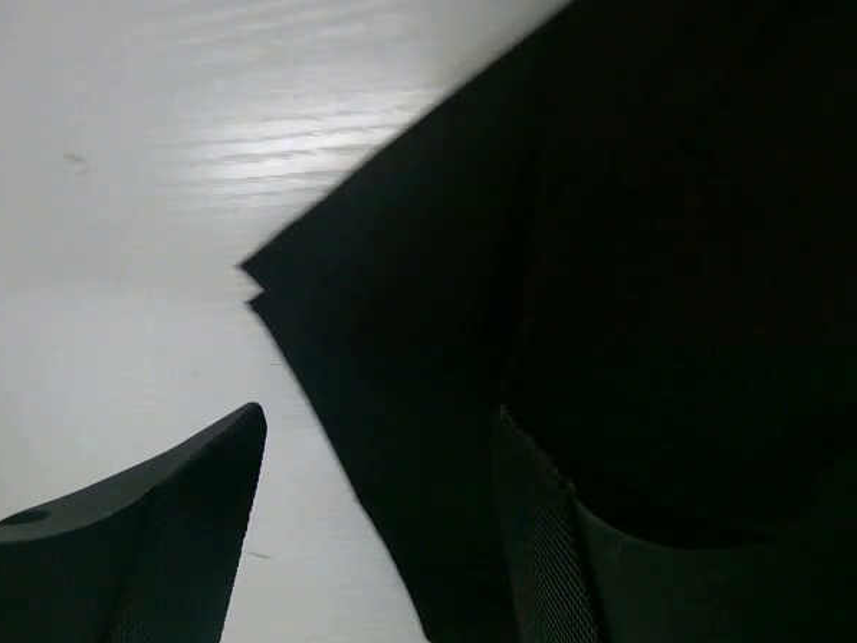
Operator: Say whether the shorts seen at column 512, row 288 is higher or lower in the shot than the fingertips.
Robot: higher
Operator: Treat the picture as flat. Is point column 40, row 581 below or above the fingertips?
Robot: below
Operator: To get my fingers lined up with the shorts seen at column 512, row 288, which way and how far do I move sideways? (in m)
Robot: 0.042 meters to the right
